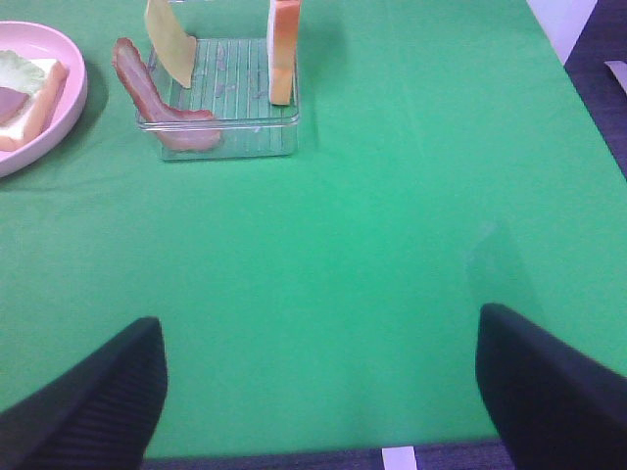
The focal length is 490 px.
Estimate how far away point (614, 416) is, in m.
0.07
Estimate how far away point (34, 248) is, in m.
0.39
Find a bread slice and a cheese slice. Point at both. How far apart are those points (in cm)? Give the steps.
Bread slice: at (26, 124), depth ≈ 43.2 cm
Cheese slice: at (281, 38), depth ≈ 40.7 cm
Gap across the image ≈ 23.3 cm
Depth gap = 43.2 - 40.7 = 2.5 cm
Straight-line distance = √(gap across the image² + depth gap²) = √(23.3² + 2.5²) = 23.4 cm
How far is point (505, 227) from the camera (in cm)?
39.8
